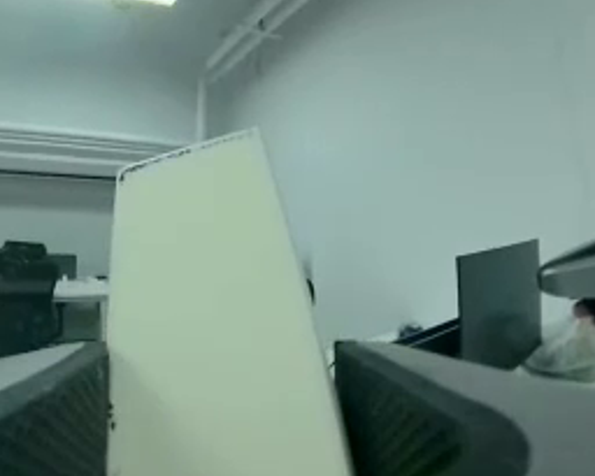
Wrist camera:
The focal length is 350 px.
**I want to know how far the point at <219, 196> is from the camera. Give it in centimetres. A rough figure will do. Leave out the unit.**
10

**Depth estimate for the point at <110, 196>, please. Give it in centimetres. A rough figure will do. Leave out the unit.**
331

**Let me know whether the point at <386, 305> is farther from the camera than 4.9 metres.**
Nope.

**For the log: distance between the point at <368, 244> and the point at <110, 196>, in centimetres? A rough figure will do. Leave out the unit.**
266

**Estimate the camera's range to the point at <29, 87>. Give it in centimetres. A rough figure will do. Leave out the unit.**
246

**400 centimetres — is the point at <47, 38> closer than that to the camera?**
Yep.

